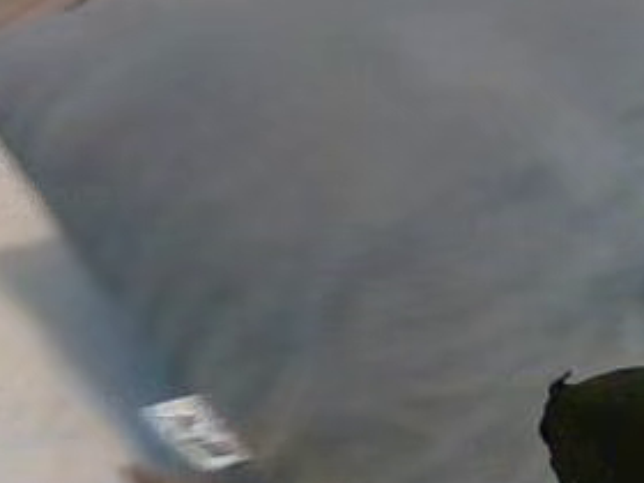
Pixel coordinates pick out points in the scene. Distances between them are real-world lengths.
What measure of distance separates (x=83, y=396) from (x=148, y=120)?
11.9cm

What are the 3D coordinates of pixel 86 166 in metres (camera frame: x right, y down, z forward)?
(-0.075, -0.024, 0.294)

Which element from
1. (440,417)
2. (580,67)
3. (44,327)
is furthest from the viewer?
(44,327)

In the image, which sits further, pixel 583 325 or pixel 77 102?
pixel 77 102

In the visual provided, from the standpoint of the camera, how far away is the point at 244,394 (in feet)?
0.780

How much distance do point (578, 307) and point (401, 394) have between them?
49 mm

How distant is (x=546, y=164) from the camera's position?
24.1 centimetres

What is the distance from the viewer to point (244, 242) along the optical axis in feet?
0.816

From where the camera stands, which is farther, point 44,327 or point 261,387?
point 44,327

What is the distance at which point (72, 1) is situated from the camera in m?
0.693

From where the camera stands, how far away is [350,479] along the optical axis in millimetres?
221

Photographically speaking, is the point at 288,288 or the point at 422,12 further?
the point at 422,12

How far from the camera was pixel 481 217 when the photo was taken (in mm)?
233

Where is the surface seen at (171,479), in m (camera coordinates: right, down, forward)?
(-0.045, 0.071, 0.271)

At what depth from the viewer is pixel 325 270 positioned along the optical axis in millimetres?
234

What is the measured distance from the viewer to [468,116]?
0.248 m

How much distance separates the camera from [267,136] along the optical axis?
260 mm

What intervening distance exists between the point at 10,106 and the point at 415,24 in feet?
0.469

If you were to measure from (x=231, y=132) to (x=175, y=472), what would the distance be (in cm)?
10.1

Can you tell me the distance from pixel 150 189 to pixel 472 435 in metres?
0.117

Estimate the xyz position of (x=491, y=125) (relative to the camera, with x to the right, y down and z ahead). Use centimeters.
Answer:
(4.1, -2.8, 24.6)

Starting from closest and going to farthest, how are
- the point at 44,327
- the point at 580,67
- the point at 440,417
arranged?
the point at 440,417
the point at 580,67
the point at 44,327

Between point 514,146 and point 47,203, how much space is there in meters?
0.156
